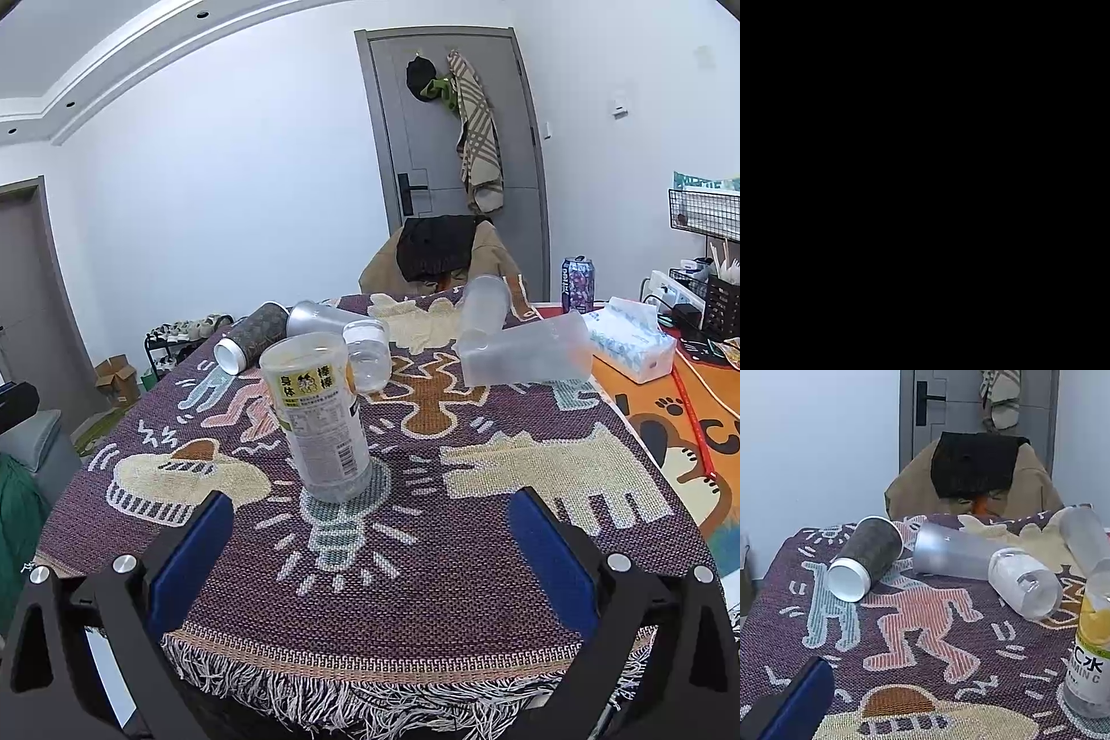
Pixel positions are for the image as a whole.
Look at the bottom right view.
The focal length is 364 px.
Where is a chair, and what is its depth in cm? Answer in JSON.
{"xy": [1039, 485], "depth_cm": 111.2}
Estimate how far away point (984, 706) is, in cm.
32.2
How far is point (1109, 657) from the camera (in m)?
0.27
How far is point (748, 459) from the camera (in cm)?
157.6
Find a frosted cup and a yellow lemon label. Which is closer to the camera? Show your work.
Frosted cup: pixel (946, 550), depth ≈ 53.9 cm
Yellow lemon label: pixel (1108, 648), depth ≈ 26.9 cm
Depths: 26.9 < 53.9
Answer: yellow lemon label
